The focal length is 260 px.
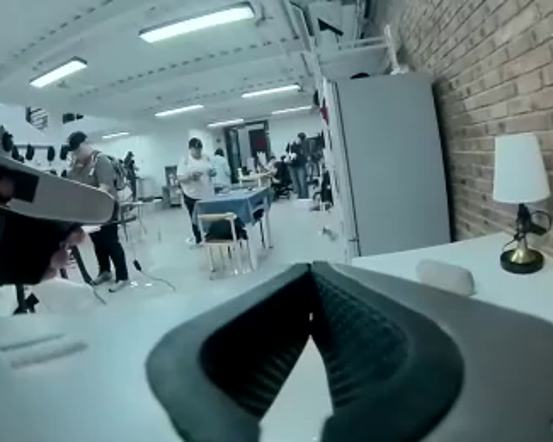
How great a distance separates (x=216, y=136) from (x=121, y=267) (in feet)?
8.548

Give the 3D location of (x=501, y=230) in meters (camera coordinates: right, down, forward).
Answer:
(0.876, 0.100, 0.832)

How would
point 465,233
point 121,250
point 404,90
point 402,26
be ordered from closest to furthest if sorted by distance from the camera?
point 404,90 → point 465,233 → point 402,26 → point 121,250

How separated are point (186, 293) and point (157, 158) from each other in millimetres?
3100

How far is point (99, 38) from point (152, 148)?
7.666 feet

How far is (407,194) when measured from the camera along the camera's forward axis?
1.220m

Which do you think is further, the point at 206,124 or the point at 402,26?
the point at 206,124

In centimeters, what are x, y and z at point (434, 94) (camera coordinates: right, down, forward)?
(90.0, -67.0, 115.7)

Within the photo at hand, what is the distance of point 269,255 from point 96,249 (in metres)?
1.961

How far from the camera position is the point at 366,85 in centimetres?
110.7

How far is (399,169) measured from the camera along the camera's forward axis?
1193 millimetres

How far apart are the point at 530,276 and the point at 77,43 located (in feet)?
15.024

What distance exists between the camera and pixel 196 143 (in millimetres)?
3270

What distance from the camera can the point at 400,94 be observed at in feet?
3.550

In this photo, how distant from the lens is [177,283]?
2.798 metres

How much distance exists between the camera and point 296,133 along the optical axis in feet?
13.264

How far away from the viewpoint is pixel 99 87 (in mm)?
4244

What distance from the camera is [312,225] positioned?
4020mm

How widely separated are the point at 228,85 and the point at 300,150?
66.67 inches

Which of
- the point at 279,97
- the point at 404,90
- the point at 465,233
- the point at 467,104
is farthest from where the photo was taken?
the point at 279,97

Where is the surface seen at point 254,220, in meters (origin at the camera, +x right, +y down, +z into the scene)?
(-0.252, -0.005, 3.013)

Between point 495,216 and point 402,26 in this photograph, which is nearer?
point 495,216

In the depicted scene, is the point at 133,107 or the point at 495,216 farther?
the point at 133,107
